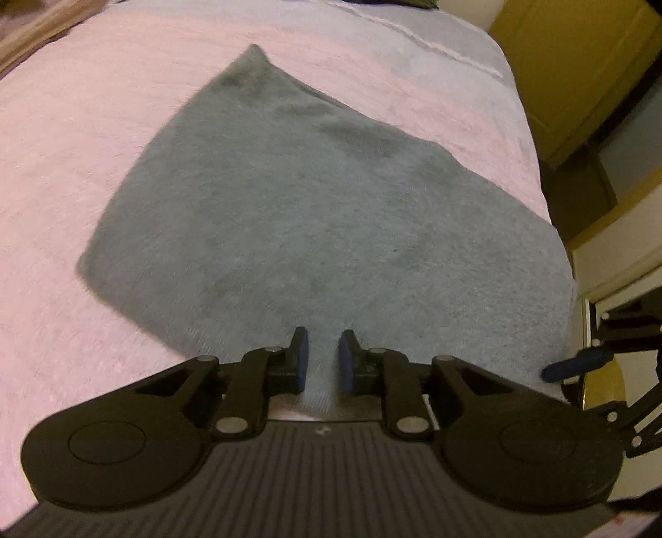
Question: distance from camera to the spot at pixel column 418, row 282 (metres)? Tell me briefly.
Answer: 0.180 m from the camera.

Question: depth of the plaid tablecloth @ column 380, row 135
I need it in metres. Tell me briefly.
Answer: I can't spot any plaid tablecloth.

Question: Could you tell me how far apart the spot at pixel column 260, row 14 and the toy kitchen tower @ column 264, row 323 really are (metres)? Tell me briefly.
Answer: No toy kitchen tower in view, so I can't say.

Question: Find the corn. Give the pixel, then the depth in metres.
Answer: I can't find the corn in this picture.

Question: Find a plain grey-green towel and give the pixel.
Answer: column 331, row 215

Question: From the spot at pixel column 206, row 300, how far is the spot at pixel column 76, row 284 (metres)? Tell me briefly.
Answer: Straight line: 0.103 m.

